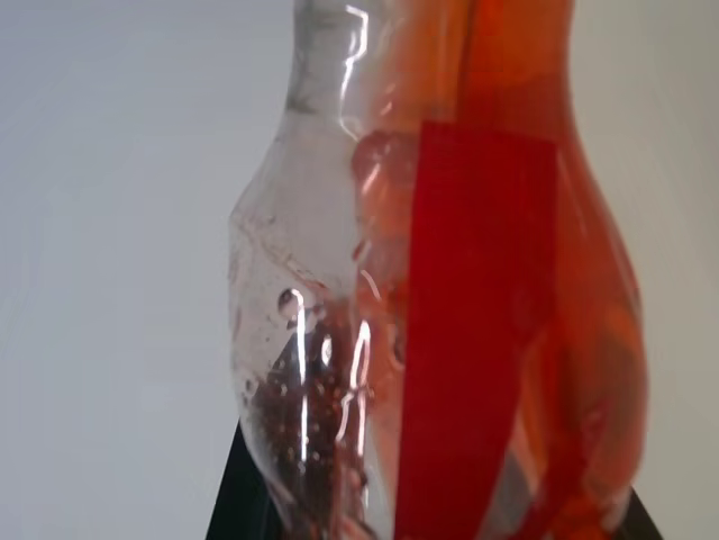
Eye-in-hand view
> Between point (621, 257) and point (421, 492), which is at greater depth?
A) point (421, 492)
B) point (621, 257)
B) point (621, 257)
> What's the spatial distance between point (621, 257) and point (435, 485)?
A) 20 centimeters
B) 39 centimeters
A) 20 centimeters
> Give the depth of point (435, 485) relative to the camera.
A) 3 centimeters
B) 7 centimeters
B) 7 centimeters
